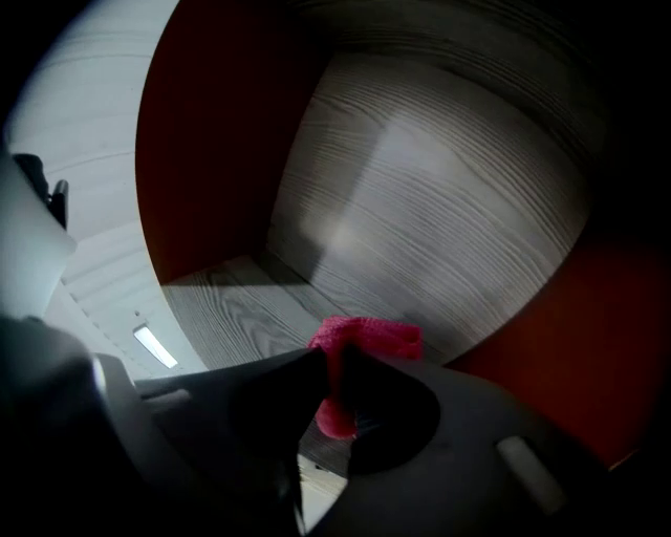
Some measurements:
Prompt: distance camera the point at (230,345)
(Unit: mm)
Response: 102 mm

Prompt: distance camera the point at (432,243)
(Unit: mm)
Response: 112 mm

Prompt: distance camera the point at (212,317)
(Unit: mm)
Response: 110 mm

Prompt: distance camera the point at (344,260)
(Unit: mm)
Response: 157 mm

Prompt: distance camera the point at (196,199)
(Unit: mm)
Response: 95 mm

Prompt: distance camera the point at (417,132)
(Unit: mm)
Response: 86 mm

